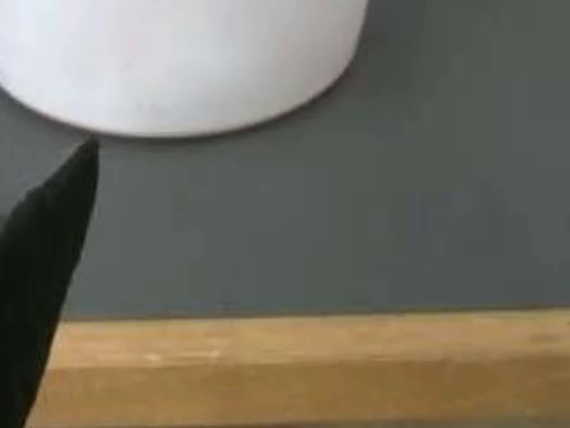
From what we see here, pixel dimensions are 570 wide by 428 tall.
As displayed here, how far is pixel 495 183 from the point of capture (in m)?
0.269

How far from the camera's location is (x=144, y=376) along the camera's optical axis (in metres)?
0.211

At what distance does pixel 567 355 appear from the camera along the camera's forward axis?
21.7 cm

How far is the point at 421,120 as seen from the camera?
29.9cm

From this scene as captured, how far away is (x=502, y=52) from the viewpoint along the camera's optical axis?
0.346 meters

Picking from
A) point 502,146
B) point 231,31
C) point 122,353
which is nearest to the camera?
point 122,353

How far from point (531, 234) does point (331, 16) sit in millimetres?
102

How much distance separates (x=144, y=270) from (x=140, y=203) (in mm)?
28

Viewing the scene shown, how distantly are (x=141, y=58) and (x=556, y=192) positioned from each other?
16.5cm

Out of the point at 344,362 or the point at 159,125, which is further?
the point at 159,125

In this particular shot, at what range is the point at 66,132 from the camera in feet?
0.914

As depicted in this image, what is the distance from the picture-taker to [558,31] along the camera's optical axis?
1.195 ft

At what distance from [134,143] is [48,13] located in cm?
5.1

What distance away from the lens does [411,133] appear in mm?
291

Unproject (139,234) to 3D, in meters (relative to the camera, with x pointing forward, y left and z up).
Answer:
(0.241, 0.051, -0.005)

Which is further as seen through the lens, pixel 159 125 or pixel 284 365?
pixel 159 125

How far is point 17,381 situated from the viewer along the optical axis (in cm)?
10.1

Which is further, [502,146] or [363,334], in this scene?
[502,146]

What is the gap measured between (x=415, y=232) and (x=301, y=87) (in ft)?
0.236

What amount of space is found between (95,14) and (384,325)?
0.129 metres

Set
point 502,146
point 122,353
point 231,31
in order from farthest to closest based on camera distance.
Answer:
point 502,146 > point 231,31 > point 122,353

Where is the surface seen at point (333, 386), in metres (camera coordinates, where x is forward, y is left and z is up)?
(0.216, -0.015, -0.041)

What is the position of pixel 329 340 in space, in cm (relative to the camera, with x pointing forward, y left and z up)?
(21.4, -1.4, -2.9)
